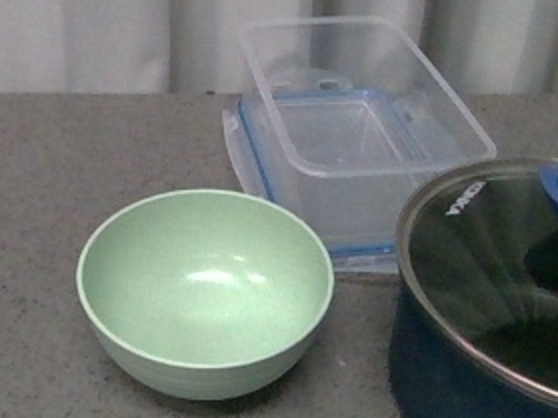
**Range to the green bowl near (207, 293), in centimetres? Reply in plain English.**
Measured from the camera, the green bowl near (207, 293) is 48.0 cm away.

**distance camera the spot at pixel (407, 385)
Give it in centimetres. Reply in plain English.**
The camera's distance to the spot at pixel (407, 385) comes out to 41.7 cm.

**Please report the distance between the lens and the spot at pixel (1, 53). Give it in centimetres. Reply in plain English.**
Relative to the camera, the spot at pixel (1, 53) sits at a depth of 64.2 cm.

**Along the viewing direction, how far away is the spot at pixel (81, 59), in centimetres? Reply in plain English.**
The range from the camera to the spot at pixel (81, 59) is 65.4 cm.

